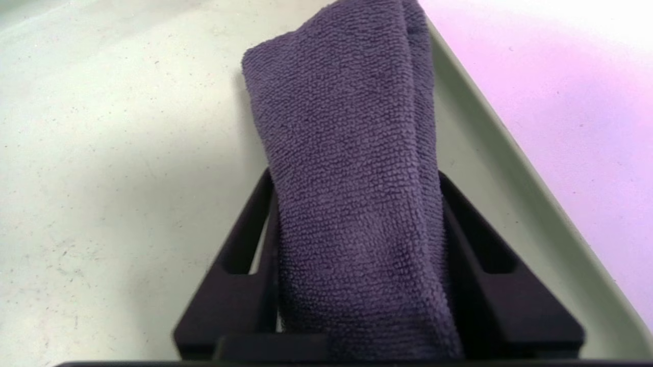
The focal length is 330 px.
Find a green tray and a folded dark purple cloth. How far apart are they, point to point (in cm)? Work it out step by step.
Green tray: at (101, 153), depth ≈ 13.6 cm
Folded dark purple cloth: at (347, 127), depth ≈ 9.9 cm
Gap across the image ≈ 10.0 cm
Depth gap = 13.6 - 9.9 = 3.7 cm
Total distance = sqrt(gap across the image^2 + depth gap^2) = sqrt(10.0^2 + 3.7^2) = 10.7 cm
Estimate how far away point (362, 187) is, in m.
0.10
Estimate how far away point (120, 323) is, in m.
0.12
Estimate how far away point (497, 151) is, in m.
0.13
